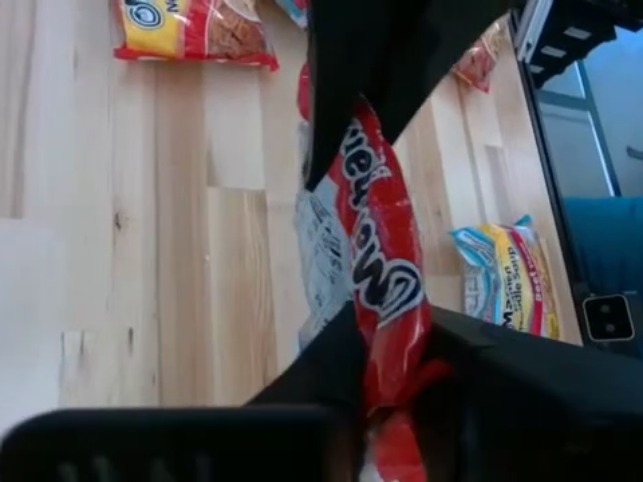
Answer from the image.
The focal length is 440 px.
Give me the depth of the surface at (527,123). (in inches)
19.5 in.
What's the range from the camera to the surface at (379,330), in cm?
8.0 cm.
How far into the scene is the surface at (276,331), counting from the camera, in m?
0.311 m.
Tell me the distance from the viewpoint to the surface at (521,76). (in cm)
51.8 cm.
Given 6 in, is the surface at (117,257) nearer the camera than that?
Nope.
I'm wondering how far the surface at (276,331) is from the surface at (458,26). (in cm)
24.9 cm.
